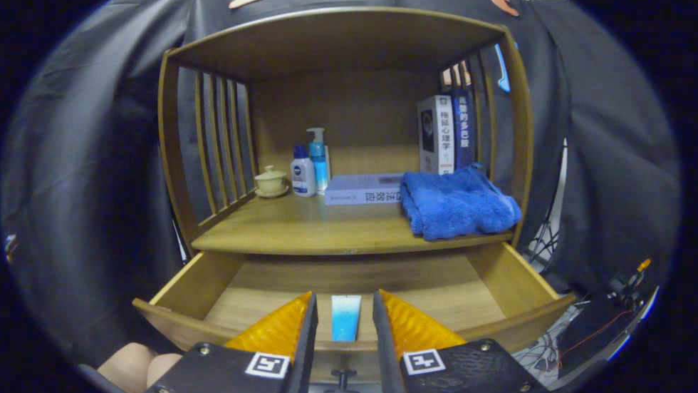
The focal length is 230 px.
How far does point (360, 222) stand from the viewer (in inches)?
15.07

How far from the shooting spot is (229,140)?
18.40 inches

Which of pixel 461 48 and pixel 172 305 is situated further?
pixel 461 48

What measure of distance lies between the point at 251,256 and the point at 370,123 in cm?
47.8

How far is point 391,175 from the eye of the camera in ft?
1.94

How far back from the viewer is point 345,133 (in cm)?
59.6

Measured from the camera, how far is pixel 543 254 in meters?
1.10

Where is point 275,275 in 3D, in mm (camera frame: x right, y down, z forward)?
(-142, 175, 413)

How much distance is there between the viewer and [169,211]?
63.1cm

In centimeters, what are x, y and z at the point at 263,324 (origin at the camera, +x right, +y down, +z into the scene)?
(-4.2, 7.1, 9.3)

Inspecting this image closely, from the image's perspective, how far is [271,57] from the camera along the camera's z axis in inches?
15.13

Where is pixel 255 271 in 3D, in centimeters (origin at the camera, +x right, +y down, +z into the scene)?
(-19.2, 17.3, 42.6)

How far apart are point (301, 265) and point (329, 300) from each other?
12.6cm

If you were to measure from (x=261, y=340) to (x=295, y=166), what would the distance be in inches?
19.23

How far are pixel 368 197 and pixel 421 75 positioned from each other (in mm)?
416

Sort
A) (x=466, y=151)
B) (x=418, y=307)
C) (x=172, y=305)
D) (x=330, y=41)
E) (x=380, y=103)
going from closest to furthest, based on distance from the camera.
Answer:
(x=172, y=305), (x=418, y=307), (x=330, y=41), (x=466, y=151), (x=380, y=103)

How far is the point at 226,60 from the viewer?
1.118 ft

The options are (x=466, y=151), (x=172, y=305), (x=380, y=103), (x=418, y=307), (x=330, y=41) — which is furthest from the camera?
(x=380, y=103)

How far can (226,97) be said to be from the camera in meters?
0.44

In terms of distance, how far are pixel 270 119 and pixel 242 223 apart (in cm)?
35.6

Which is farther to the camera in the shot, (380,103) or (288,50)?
(380,103)

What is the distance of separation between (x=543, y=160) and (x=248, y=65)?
1.04 metres

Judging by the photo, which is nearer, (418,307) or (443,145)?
(418,307)
